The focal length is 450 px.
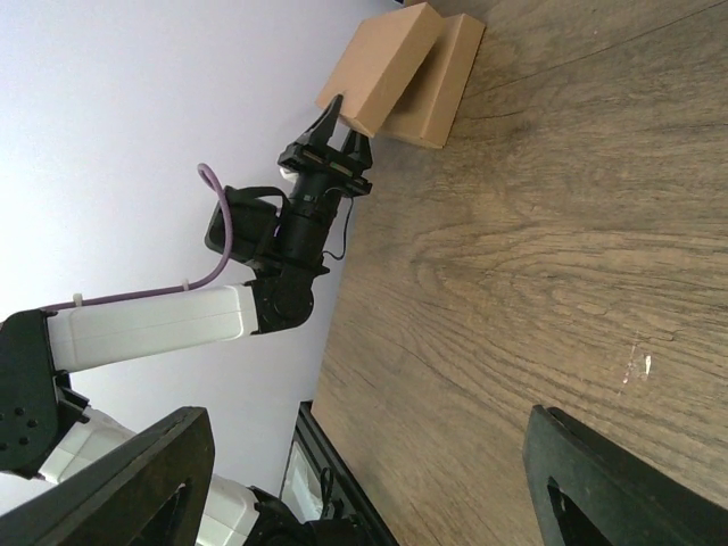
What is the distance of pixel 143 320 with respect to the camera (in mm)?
402

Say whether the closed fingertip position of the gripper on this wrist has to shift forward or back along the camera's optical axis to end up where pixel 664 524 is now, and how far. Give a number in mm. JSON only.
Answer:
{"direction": "back", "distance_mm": 39}

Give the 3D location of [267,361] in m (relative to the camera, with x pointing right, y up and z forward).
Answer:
(-0.160, -0.150, 0.754)

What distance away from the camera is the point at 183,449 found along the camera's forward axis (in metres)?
0.086

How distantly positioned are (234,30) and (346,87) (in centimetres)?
25.8

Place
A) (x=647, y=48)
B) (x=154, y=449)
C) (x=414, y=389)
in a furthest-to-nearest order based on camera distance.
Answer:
(x=414, y=389) > (x=647, y=48) > (x=154, y=449)

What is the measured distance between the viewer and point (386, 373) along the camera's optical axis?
0.534 metres

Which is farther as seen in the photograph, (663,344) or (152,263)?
(152,263)

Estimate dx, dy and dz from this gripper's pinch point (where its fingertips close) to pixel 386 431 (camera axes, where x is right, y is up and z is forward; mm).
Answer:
(27, -149, 416)

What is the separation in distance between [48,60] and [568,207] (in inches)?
25.97

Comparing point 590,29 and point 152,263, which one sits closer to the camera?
point 590,29

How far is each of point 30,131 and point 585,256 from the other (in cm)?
67.8

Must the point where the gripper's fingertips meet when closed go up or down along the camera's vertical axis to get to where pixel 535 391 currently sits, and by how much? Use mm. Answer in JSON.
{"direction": "down", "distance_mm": 55}

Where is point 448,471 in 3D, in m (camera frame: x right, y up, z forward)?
(0.079, -0.181, 0.401)

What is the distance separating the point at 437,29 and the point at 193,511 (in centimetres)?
47.8

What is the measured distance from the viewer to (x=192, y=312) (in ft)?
1.390

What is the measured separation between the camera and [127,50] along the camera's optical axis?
61.0 centimetres

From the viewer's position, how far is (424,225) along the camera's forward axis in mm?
513

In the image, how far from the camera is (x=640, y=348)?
265 mm

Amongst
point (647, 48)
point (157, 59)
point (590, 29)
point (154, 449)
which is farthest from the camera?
point (157, 59)

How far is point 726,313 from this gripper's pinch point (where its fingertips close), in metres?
0.231

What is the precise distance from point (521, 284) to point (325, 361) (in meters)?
0.423

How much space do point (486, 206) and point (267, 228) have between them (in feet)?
0.742

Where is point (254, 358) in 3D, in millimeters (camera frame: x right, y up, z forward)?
(-181, -144, 745)

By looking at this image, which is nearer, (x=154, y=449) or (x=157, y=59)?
(x=154, y=449)

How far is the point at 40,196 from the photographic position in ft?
1.952

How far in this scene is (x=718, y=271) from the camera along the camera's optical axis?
235 mm
